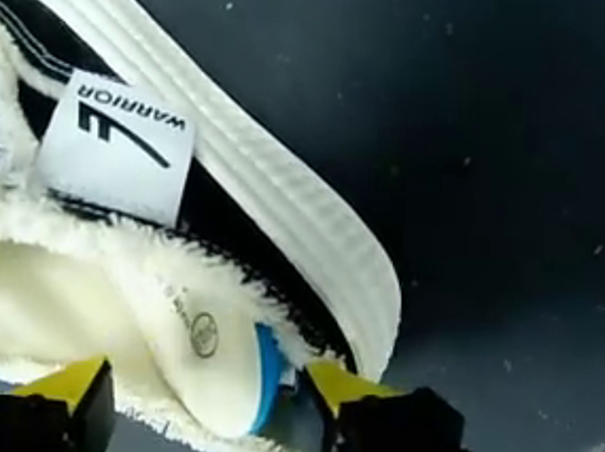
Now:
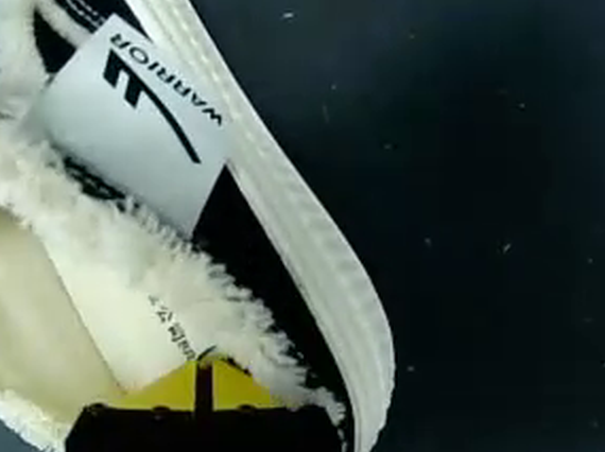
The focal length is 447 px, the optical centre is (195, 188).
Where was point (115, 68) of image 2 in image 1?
[86, 116]
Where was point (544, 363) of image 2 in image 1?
[538, 260]
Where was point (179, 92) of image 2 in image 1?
[142, 114]
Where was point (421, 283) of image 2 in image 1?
[403, 208]
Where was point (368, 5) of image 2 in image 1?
out of view
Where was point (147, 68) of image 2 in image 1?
[112, 105]
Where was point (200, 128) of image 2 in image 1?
[165, 138]
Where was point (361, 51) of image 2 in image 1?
[298, 20]
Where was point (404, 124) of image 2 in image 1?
[351, 73]
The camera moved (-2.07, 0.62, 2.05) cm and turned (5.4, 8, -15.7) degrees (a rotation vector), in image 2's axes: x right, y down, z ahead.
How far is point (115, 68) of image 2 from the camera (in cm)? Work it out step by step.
Match in image 1: (86, 116)
Lens distortion: small
Corrected for the turn = (86, 116) rotated by (-5.4, -8, 15.7) degrees = (39, 120)
Parallax in x = 39 − 115 = -76 px
Pixels from centre = 39 − 195 = -156 px
Depth = (focal length × move right − pixels from centre × move ahead) / parallax = (447 × (-2.07) − (-156) × 2.05) / (-76) = (-925.29 − (-319.8)) / (-76) = -605.49 / (-76) = 8.0 cm
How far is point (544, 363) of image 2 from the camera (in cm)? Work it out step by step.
Match in image 1: (538, 260)
Lens distortion: too large to triangulate
Depth by eye ≈ 8.4 cm
